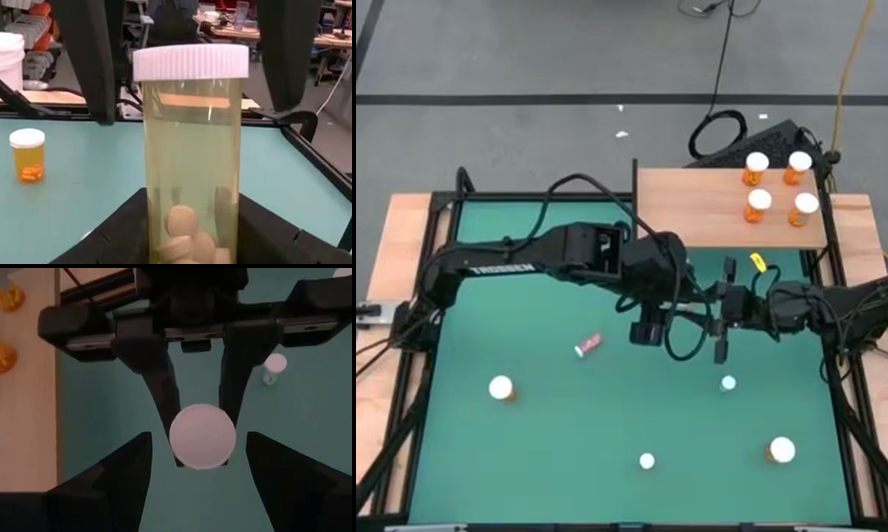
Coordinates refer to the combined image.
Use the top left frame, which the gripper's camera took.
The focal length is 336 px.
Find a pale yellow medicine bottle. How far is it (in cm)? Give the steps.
Location: (194, 182)
Edges: (146, 179), (239, 179)
Apparent span = 239 - 146 = 93 px
Actual span ~ 2.2 cm
Depth = focal length * actual span / apparent span = 336 * 2.2 / 93 = 7.9 cm
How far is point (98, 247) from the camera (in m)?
0.066
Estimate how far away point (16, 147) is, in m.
0.450
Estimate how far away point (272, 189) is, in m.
0.511
